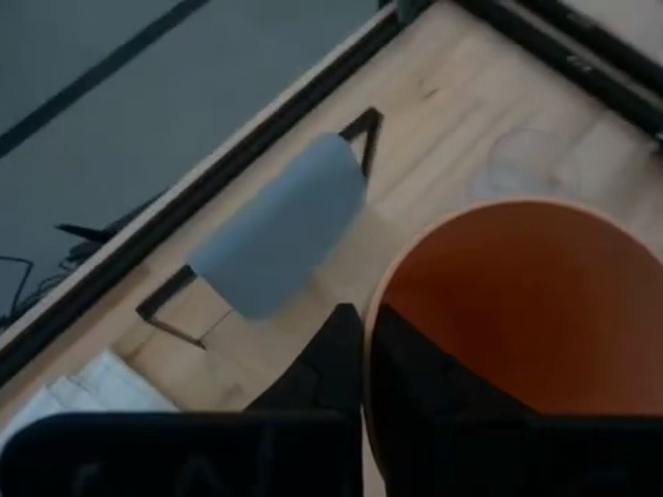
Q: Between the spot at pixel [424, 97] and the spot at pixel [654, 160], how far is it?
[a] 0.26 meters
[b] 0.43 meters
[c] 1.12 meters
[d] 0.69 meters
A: [a]
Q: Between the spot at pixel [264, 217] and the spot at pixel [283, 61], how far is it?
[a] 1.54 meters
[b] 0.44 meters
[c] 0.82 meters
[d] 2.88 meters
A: [a]
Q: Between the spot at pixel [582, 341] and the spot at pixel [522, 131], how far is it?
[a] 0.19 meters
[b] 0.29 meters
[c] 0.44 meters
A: [c]
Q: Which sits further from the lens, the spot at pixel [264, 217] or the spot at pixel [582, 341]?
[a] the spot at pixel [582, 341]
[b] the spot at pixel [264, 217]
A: [b]
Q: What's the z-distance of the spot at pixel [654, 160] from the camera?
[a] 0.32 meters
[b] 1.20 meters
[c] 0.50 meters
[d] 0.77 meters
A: [c]
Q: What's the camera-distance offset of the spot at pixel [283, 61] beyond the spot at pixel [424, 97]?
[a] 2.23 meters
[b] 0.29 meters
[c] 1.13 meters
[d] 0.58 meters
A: [c]
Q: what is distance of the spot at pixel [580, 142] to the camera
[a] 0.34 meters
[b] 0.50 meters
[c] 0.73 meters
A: [b]
